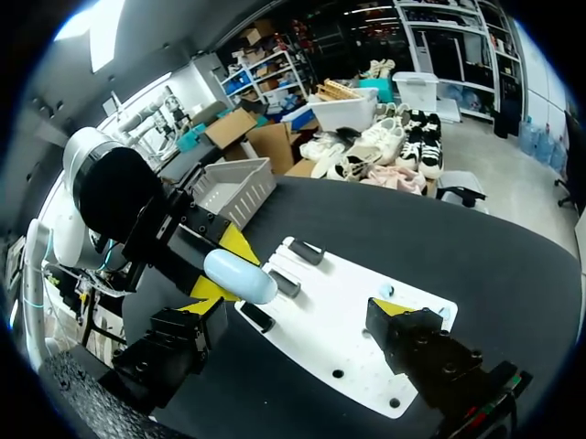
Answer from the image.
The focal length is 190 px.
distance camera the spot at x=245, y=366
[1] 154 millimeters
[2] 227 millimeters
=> 2
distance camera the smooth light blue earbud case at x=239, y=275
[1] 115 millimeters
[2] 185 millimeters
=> 1
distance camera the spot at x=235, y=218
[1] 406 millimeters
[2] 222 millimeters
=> 1
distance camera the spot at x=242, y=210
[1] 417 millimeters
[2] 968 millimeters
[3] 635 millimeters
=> 1
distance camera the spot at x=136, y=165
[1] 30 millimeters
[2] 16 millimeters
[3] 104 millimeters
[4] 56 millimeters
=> 3
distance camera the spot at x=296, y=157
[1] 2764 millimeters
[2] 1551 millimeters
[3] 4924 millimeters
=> 2
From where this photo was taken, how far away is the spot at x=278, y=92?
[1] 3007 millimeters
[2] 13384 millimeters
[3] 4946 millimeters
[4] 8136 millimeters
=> 1
